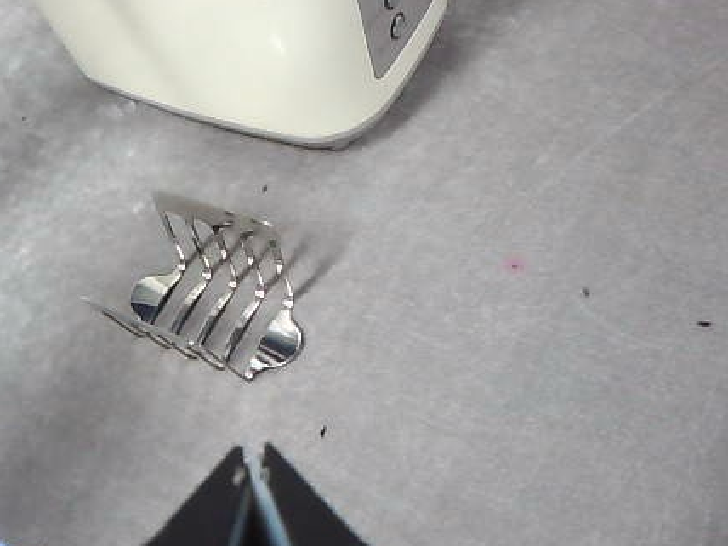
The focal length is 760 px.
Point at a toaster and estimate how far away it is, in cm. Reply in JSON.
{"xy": [283, 26], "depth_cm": 37.7}
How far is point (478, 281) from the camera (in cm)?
40.2
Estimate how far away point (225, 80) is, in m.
0.438
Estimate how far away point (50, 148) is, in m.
0.547
